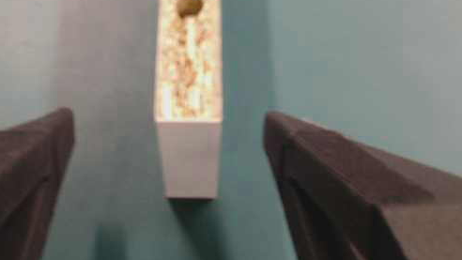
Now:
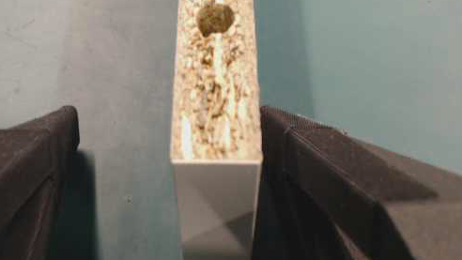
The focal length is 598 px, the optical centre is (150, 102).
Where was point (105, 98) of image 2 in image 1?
[101, 51]
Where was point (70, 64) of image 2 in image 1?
[70, 20]
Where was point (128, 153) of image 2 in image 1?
[122, 98]
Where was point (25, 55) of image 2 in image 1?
[30, 12]
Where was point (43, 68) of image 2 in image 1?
[47, 24]
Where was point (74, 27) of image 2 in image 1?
out of view
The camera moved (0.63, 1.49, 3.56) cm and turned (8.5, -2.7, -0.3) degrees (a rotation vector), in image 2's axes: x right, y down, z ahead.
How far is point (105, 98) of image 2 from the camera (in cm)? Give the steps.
Same point in image 1: (101, 51)
Lens distortion: small
With the camera's turn undone = (101, 51) rotated by (-8.5, 2.7, 0.3) degrees = (129, 140)
Parallax in y = 140 - 98 = 42 px
Pixels from centre = 140 - 102 = 38 px
Depth = (focal length * move down - pixels from centre * move ahead) / parallax = (598 * 1.49 - 38 * 3.56) / 42 = (891.02 - 135.28) / 42 = 755.74 / 42 = 18.0 cm
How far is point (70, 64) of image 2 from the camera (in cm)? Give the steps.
Same point in image 1: (70, 20)
Lens distortion: small
With the camera's turn undone = (70, 20) rotated by (-8.5, 2.7, 0.3) degrees = (99, 109)
Parallax in y = 109 - 64 = 45 px
Pixels from centre = 109 - 102 = 7 px
Depth = (focal length * move down - pixels from centre * move ahead) / parallax = (598 * 1.49 - 7 * 3.56) / 45 = (891.02 - 24.92) / 45 = 866.1 / 45 = 19.2 cm
